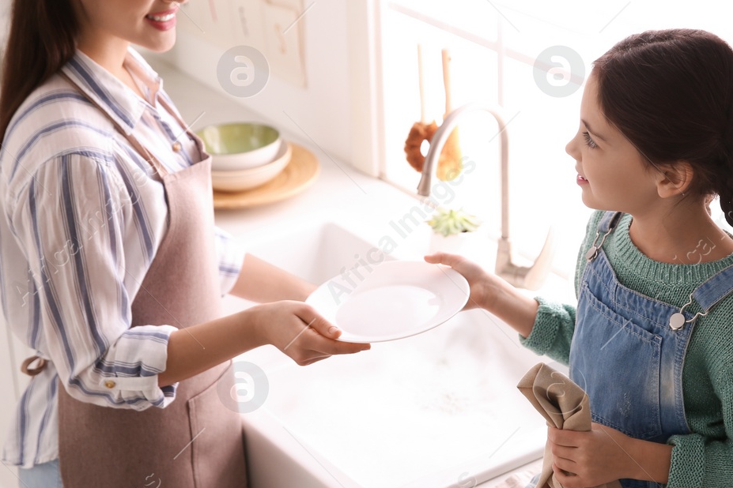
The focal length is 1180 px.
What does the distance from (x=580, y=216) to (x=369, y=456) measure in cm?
57

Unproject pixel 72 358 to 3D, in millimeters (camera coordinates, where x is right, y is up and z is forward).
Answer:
(-341, -132, 1385)

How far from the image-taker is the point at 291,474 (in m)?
1.57

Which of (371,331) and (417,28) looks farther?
(417,28)

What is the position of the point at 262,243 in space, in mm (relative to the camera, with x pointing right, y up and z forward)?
(-180, 1, 2051)

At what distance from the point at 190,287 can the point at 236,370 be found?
0.33m

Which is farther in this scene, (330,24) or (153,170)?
(330,24)

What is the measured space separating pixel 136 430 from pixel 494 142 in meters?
0.86

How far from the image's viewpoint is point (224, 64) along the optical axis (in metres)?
2.58

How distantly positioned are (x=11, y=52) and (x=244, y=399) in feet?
1.97

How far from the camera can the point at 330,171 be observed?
7.73 ft

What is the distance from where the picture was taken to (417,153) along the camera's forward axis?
188cm

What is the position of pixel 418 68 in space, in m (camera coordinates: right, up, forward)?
(0.10, 0.32, 2.15)

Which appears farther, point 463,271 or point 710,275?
point 463,271

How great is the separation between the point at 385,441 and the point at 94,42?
0.68 metres

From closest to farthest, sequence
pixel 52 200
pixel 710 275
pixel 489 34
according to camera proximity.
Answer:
pixel 710 275
pixel 52 200
pixel 489 34

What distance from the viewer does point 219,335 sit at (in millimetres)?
1396

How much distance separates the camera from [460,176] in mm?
2077

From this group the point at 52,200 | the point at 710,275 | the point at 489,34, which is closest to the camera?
the point at 710,275

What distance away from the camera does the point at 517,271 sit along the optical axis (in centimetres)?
180

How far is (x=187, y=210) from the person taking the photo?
1471 millimetres

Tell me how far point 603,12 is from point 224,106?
1185 millimetres

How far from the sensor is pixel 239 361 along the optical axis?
5.98 feet
